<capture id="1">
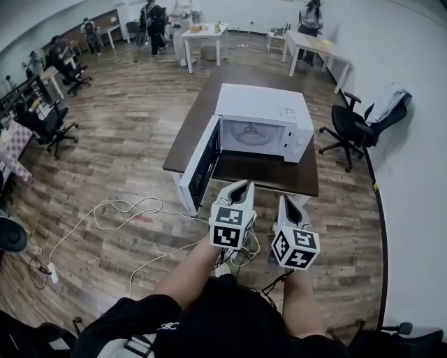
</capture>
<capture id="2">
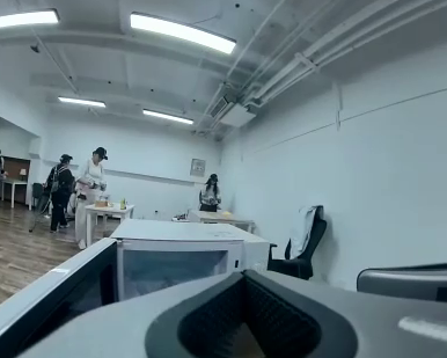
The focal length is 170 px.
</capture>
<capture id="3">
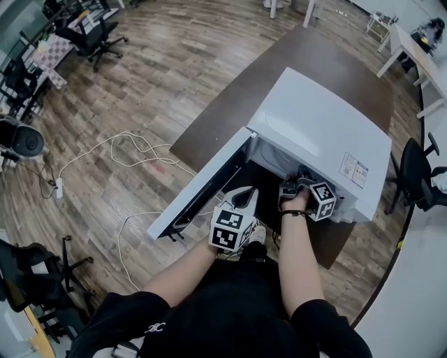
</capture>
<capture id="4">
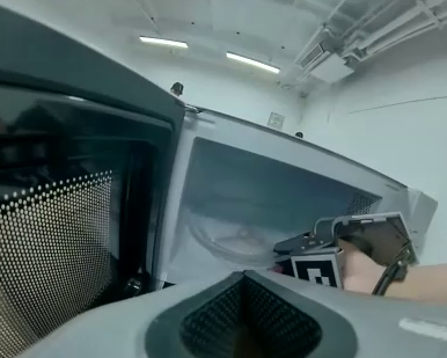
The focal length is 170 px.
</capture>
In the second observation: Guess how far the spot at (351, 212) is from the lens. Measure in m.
Roughly 1.51 m.
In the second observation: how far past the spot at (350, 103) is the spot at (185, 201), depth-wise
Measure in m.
Around 3.46 m deeper.
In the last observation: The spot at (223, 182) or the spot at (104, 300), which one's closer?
The spot at (104, 300), I think.
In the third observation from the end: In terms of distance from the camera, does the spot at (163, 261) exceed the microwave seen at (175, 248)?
yep
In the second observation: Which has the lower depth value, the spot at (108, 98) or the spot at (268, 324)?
The spot at (268, 324).
